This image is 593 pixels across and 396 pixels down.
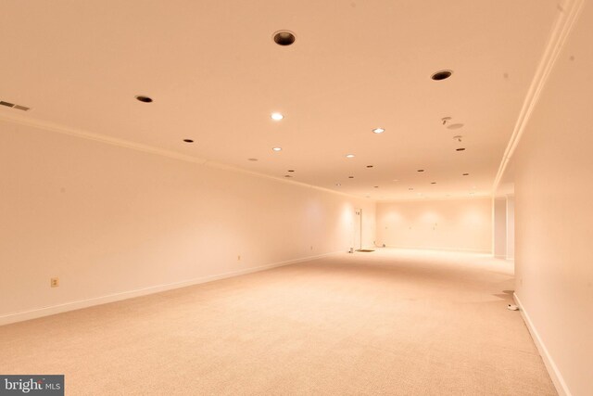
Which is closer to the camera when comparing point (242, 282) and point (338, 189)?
point (242, 282)

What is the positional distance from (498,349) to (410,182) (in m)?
6.67

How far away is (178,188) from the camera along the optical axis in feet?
18.7

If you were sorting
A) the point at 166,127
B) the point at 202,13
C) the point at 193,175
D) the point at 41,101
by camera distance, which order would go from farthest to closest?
the point at 193,175, the point at 166,127, the point at 41,101, the point at 202,13

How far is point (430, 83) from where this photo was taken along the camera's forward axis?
9.01 ft

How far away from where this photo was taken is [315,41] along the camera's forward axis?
6.94 ft

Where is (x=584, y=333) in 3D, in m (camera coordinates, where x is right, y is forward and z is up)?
(1.77, 1.72, -0.83)

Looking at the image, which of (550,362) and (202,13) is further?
(550,362)

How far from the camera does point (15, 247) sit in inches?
146

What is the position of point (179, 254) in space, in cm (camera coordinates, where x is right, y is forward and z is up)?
(-237, 565, -114)

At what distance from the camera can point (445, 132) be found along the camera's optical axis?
13.8 feet

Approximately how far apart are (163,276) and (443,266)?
309 inches

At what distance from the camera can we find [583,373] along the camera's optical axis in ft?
5.72

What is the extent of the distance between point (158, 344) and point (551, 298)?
3836 mm

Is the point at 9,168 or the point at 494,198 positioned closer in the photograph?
the point at 9,168

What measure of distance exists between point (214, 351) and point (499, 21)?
12.1ft

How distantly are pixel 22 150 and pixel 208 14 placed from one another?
12.4 feet

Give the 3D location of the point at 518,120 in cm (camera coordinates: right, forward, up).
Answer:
(291, 366, 102)

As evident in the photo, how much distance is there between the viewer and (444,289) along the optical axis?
18.5 ft

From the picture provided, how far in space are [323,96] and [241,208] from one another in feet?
15.1

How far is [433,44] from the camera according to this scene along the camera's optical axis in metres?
2.16

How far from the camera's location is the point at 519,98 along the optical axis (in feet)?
10.0

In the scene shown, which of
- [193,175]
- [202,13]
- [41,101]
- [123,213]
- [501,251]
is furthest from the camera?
[501,251]
